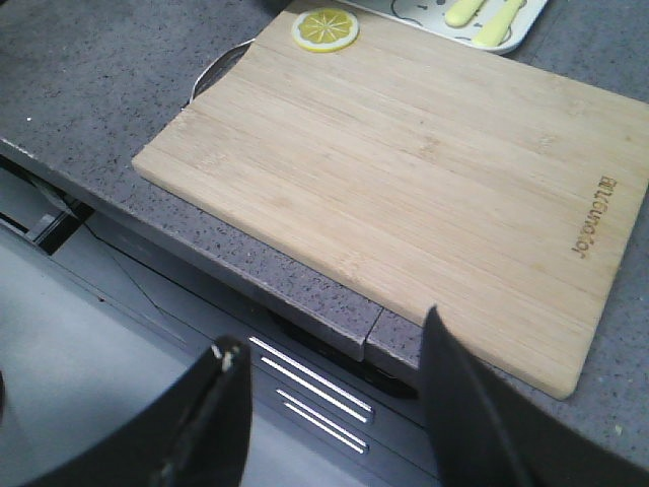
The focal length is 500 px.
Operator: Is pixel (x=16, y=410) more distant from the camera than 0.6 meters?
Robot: yep
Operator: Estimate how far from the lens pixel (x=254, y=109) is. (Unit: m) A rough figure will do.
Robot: 0.40
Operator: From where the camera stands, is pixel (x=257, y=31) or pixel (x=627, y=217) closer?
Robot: pixel (x=627, y=217)
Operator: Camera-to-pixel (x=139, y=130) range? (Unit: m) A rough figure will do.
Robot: 0.41
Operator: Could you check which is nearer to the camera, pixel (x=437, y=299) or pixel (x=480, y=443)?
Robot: pixel (x=480, y=443)
